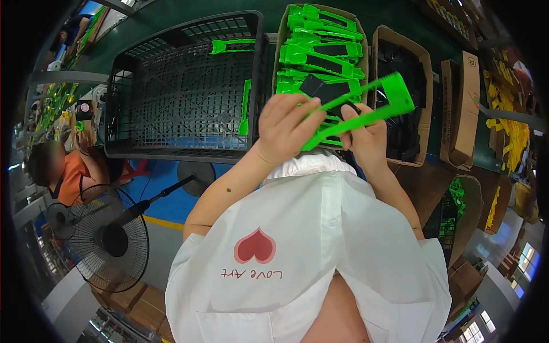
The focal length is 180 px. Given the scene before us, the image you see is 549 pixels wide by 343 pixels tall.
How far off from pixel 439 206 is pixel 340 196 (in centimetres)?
68.0

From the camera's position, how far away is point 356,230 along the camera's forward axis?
196mm

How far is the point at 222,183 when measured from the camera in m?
0.299

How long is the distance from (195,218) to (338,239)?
0.801ft

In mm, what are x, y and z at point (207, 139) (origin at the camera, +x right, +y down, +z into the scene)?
(-220, -123, 516)

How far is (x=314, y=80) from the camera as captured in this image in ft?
0.711

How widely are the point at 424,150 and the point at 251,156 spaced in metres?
0.530

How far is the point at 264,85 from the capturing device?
1.514 ft

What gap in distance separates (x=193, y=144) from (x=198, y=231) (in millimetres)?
347

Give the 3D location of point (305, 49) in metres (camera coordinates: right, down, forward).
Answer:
(0.062, -0.297, 0.323)

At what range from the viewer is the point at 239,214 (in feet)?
0.777

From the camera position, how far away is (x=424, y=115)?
15.78 inches

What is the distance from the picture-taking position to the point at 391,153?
44.9 cm

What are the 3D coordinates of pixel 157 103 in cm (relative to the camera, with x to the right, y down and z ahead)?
(-44.3, -27.5, 49.5)

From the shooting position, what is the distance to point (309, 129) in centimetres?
19.7

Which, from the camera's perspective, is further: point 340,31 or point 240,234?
point 340,31

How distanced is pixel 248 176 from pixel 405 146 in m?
0.465

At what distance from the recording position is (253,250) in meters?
0.184

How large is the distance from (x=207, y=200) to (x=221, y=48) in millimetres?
470
